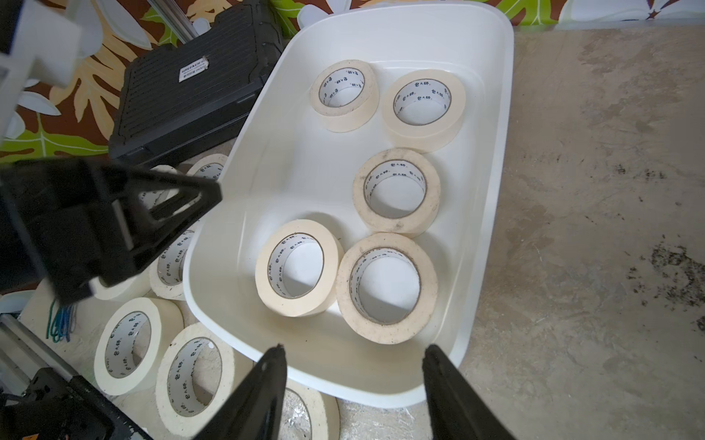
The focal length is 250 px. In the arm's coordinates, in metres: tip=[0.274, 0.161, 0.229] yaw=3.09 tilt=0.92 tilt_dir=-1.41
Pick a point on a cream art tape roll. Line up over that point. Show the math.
Cream art tape roll: pixel (123, 376)
Spot straight below the gripper: (400, 348)
Gap right in the image: about -0.380 m
Gap up in the image: about -0.040 m
Image right, in the arm's axes = (cos(yaw), sin(yaw)) = (cos(3.09), sin(3.09)) = (-0.999, 0.052)
Image up, in the arm's axes = (-sin(yaw), cos(yaw)) = (-0.052, -0.999)
Move = gap right * image right + gap up * image up = -0.380 * (-0.999, 0.052) + (-0.040) * (-0.052, -0.999) = (0.382, 0.020) m
Target = tip + move = (0.274, 0.161) + (0.382, 0.020) = (0.656, 0.181) m
Distance to move = sqrt(0.382^2 + 0.020^2) = 0.383 m
Lined up before moving (within 0.02 m)? 0.383 >= 0.02, so no
